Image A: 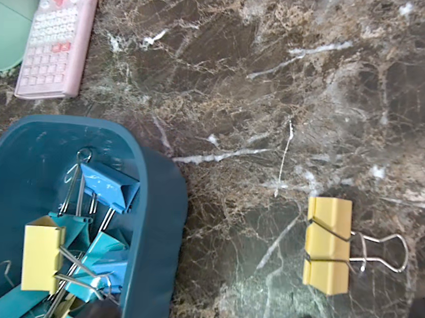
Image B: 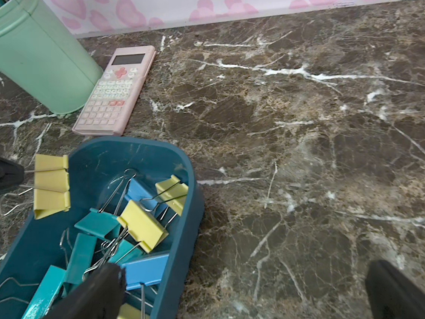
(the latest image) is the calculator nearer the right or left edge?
Left
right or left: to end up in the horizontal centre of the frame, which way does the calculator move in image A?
Right
